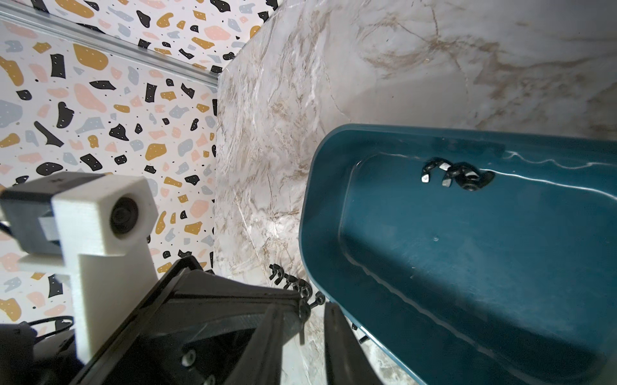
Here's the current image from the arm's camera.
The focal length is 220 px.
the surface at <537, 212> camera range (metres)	0.15
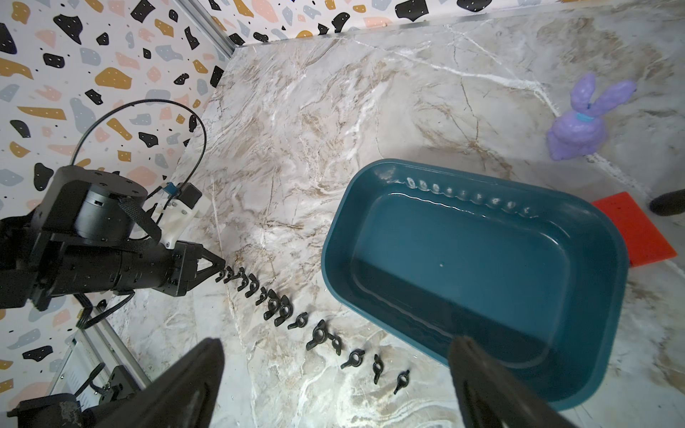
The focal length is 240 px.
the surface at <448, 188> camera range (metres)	0.28
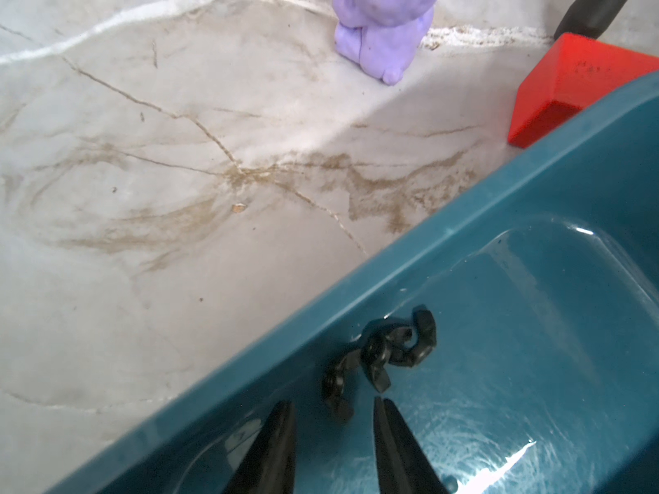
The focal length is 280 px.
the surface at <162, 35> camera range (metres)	0.14
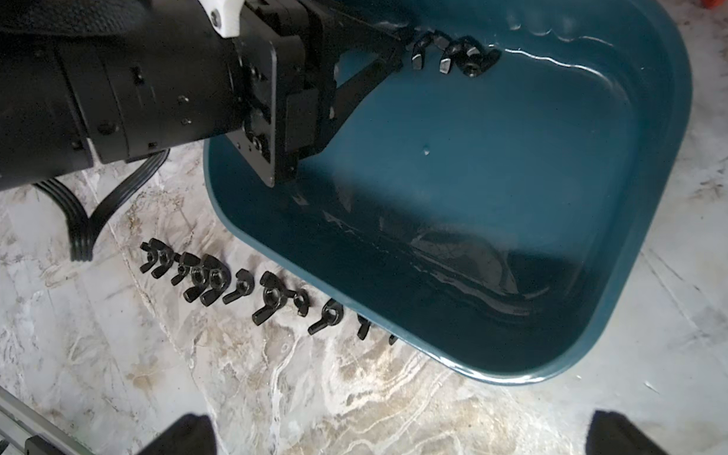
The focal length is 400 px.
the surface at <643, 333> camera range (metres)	0.19
